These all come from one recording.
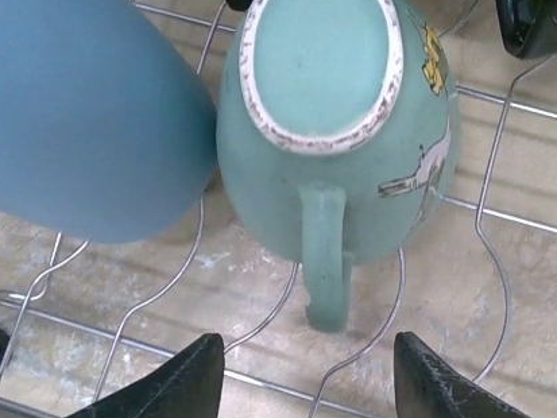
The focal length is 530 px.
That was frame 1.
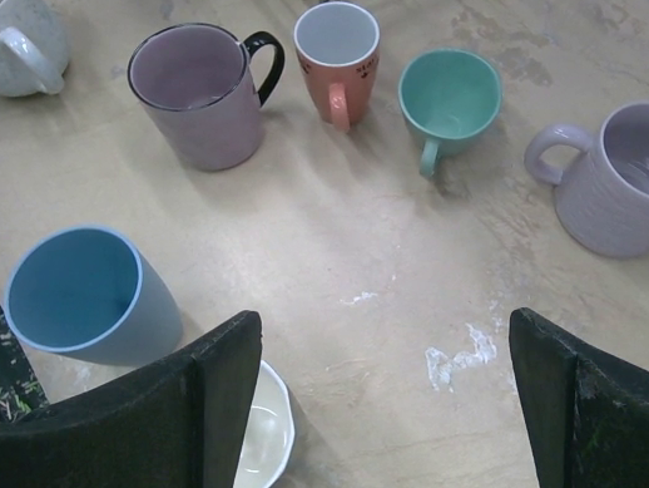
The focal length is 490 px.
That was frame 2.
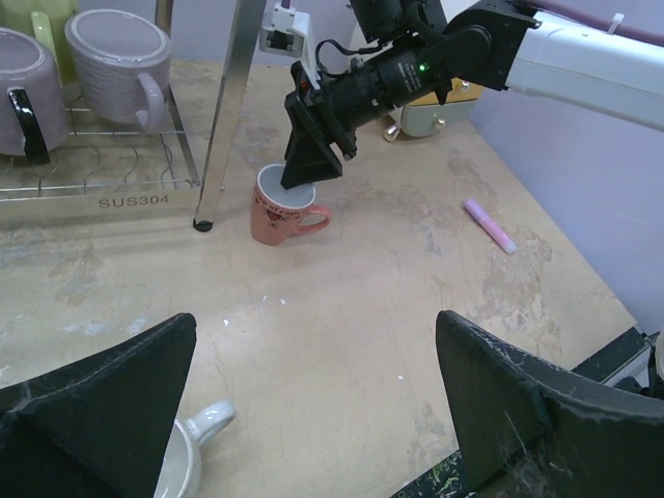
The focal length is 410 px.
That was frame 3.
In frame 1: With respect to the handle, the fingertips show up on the left side of the frame.
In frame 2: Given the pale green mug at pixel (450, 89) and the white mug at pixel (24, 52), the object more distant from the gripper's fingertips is the white mug.
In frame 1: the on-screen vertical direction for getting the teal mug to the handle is up
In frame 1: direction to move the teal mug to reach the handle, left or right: right
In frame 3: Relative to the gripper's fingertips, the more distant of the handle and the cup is the cup.
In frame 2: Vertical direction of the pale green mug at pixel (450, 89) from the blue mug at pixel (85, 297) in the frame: up
